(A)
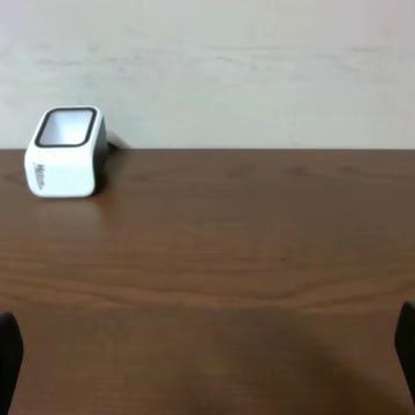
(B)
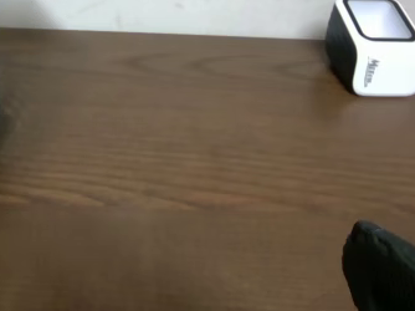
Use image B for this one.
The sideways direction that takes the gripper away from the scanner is left.
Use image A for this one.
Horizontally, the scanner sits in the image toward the left.
